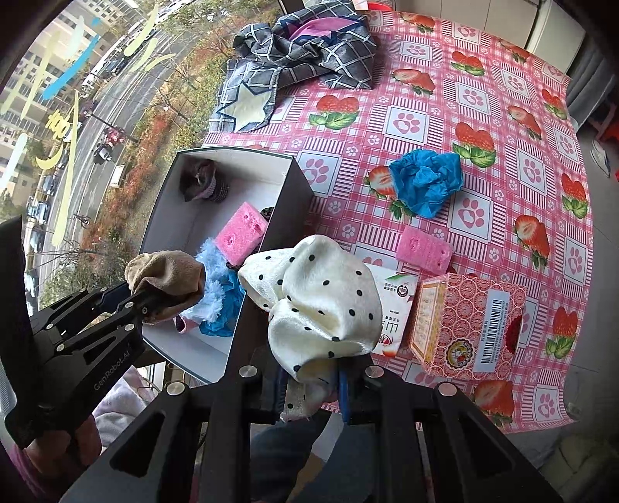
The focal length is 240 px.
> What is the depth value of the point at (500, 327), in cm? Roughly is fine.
13 cm.
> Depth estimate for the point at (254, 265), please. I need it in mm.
111 mm.
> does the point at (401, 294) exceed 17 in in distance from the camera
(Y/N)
N.
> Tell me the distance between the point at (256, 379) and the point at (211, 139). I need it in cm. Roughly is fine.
48 cm.
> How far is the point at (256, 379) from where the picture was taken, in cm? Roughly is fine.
8 cm.
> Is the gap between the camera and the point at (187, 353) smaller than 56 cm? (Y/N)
Y.
